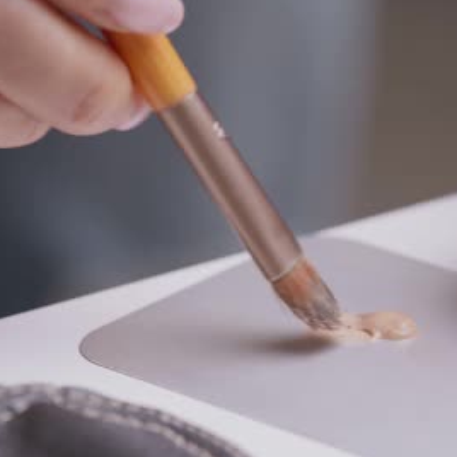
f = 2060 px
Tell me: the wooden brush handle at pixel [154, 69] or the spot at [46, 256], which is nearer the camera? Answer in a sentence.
Depth-wise, of the wooden brush handle at pixel [154, 69] and the spot at [46, 256], the nearer is the wooden brush handle at pixel [154, 69].
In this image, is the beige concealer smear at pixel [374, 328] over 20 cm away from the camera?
yes
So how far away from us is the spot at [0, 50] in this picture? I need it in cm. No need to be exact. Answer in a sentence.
The spot at [0, 50] appears at a camera distance of 35 cm.
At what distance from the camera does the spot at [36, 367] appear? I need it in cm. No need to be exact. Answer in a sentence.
The spot at [36, 367] is at a depth of 37 cm.
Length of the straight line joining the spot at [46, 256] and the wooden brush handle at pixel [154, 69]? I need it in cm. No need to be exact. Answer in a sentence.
The estimated distance from the wooden brush handle at pixel [154, 69] to the spot at [46, 256] is 16 cm.
